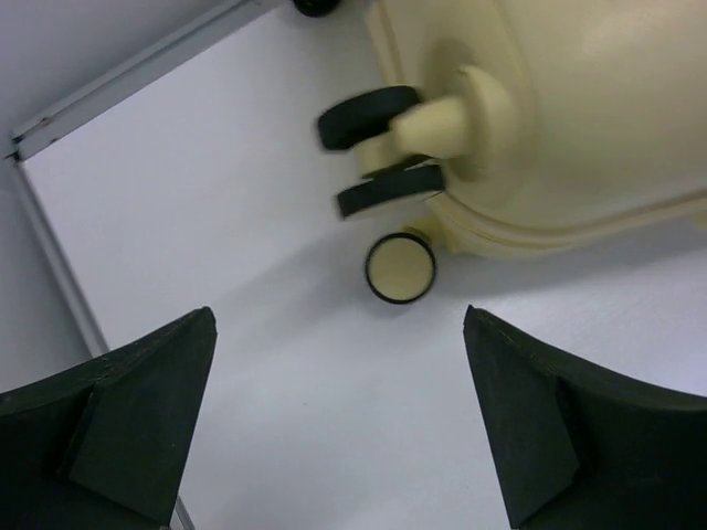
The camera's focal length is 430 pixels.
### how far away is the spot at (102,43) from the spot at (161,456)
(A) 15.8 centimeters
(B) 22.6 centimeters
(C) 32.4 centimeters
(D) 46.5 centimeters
(D) 46.5 centimeters

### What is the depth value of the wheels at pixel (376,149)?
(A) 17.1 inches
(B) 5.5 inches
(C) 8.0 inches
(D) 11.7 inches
(C) 8.0 inches

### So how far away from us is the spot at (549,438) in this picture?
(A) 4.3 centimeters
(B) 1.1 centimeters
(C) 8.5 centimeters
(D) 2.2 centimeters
(C) 8.5 centimeters

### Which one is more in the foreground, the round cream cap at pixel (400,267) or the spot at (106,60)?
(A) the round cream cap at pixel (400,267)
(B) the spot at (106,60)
(A) the round cream cap at pixel (400,267)

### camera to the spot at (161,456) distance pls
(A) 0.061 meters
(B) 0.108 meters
(B) 0.108 meters

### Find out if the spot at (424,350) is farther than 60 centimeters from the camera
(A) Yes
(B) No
(B) No

